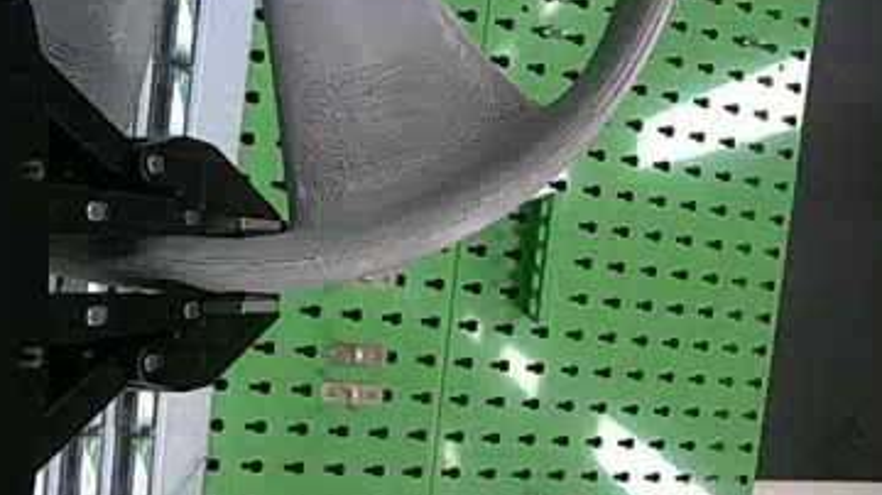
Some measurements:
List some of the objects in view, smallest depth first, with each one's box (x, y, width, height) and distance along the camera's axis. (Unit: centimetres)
small metal bracket: [321, 382, 64, 25]; 66.4 cm
small metal bracket: [326, 341, 61, 27]; 66.4 cm

